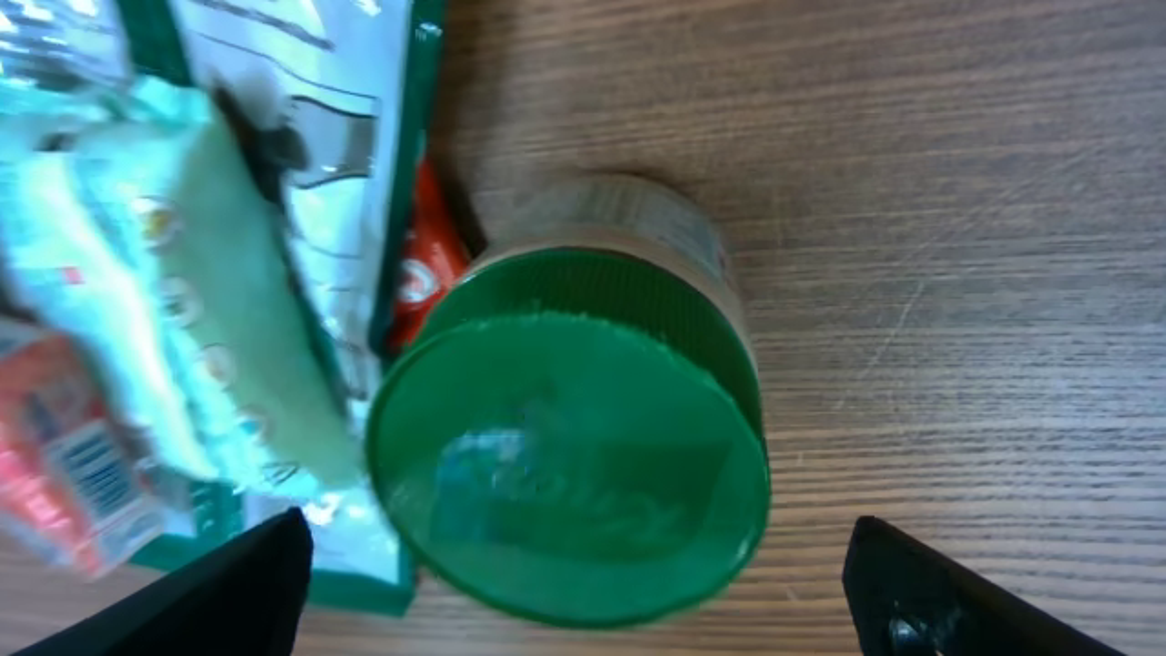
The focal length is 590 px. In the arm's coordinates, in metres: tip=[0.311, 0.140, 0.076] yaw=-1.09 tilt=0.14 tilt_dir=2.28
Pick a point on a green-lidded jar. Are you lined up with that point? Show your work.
Green-lidded jar: pixel (563, 456)
Where the gripper would land: (578, 531)
Offset right in the image ~ -0.002 m
Offset up in the image ~ 0.015 m
Image right, in the arm's axes = (cos(yaw), sin(yaw)) = (cos(-1.09), sin(-1.09)) = (0.462, -0.887)
Image up, in the arm's axes = (-sin(yaw), cos(yaw)) = (0.887, 0.462)
Move = offset right * image right + offset up * image up = -0.002 * (0.462, -0.887) + 0.015 * (0.887, 0.462) = (0.012, 0.009) m
Goal = tip + move = (0.311, 0.140) + (0.012, 0.009) = (0.323, 0.149) m
Distance to move = sqrt(0.012**2 + 0.009**2) = 0.015 m
Lined up (within 0.02 m)? 0.015 < 0.02, so yes
